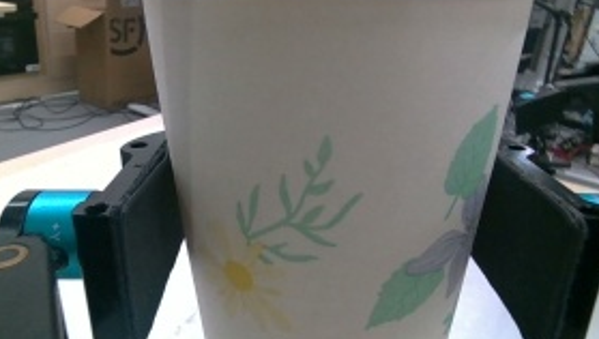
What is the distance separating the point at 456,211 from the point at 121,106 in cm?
271.1

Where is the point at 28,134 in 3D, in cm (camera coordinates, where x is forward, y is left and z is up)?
(209.3, 125.3, 16.4)

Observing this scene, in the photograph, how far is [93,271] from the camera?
0.238 ft

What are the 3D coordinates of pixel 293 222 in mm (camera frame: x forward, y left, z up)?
(72, 1, -8)

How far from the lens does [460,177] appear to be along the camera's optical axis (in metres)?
0.074

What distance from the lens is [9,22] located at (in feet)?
7.776

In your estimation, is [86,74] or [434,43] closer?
[434,43]

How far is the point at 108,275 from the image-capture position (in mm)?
72

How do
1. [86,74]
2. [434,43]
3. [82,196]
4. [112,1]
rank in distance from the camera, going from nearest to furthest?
[434,43]
[82,196]
[112,1]
[86,74]

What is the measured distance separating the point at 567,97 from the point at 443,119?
0.305 meters

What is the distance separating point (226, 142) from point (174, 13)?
0.066 feet

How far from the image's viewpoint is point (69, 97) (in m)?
2.634

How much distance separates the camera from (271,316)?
8.0 cm

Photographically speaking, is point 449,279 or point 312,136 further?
point 449,279

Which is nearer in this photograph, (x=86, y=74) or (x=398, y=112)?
(x=398, y=112)

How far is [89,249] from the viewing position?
72mm

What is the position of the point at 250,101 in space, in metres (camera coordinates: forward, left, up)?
(0.065, 0.007, 0.010)

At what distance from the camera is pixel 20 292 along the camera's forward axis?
0.059 meters

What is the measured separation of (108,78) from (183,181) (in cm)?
261.0

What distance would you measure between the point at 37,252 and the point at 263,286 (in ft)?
0.115

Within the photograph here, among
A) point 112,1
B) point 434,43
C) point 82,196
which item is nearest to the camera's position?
point 434,43

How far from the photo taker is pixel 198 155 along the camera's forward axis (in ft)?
0.246

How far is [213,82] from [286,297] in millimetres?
37
